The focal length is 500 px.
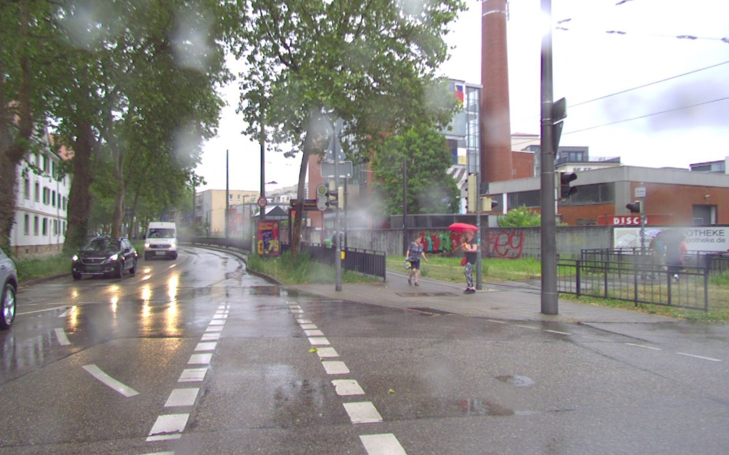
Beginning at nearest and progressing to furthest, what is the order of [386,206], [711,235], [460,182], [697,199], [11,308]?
[11,308]
[711,235]
[697,199]
[386,206]
[460,182]

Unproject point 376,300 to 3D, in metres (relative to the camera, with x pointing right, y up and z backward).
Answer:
(0.26, -1.74, -12.33)

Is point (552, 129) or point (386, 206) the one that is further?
point (386, 206)

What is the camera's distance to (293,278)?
1736 cm

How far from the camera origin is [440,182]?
49534 mm

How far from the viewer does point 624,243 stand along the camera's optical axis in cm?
2358

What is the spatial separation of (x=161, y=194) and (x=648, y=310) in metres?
35.8

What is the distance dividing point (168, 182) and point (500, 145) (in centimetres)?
3657

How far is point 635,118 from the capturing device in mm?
19021

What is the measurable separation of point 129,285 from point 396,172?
36643 millimetres

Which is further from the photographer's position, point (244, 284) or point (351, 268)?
point (351, 268)

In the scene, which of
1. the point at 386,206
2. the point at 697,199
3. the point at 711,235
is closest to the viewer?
the point at 711,235

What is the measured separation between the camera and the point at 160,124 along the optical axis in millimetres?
26810

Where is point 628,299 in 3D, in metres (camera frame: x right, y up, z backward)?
(5.99, -1.59, -11.93)

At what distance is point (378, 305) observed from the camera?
11901 millimetres

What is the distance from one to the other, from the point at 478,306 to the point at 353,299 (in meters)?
3.09

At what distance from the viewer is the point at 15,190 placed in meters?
16.2

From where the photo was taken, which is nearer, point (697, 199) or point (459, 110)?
point (459, 110)

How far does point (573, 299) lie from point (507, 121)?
48476 millimetres

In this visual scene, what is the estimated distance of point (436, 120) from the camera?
17963 millimetres

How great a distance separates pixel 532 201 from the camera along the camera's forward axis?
126 ft

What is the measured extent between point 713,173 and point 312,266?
2667 centimetres

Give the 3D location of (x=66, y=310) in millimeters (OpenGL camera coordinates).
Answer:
(-6063, -1650, -9788)
